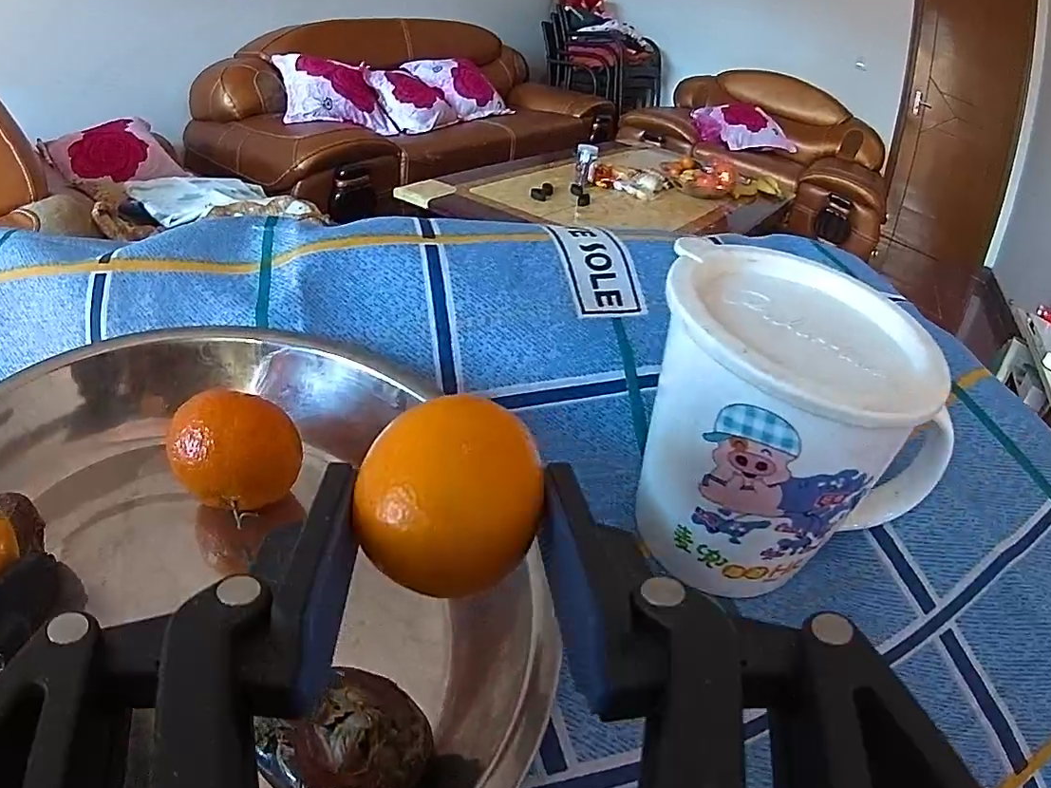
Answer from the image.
the steel bowl seen at (70, 431) is the destination; in depth from the camera, the white mug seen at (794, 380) goes farther
For the steel bowl seen at (70, 431) to get to the orange seen at (450, 478), it must be dragged across the image to the right.
The white mug is placed, relative to the orange seen at (450, 478), to the right in this shot.
